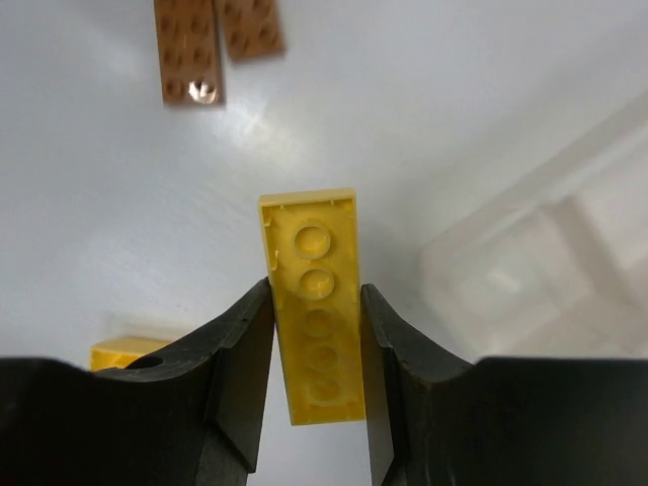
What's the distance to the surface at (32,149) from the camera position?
0.232 meters

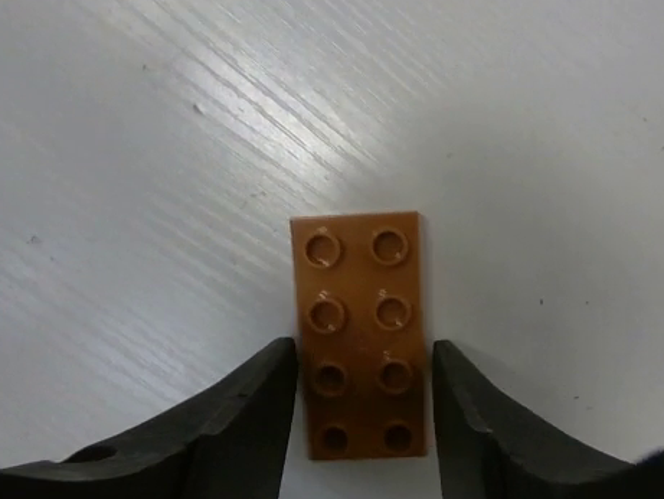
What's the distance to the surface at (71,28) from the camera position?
0.148 meters

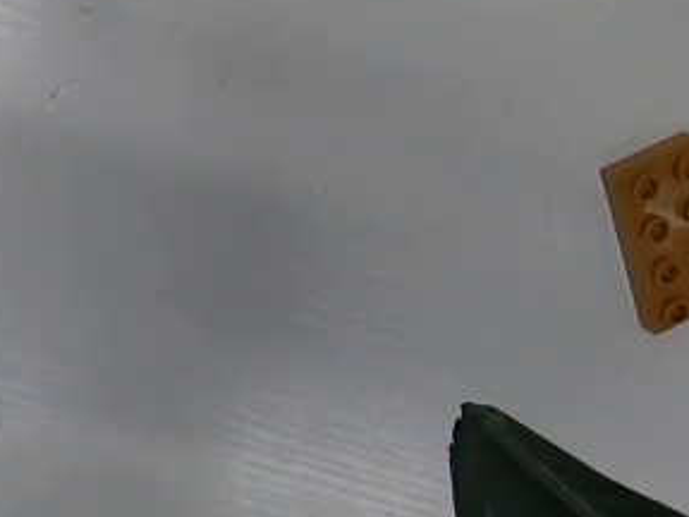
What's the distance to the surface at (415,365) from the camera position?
0.333 meters

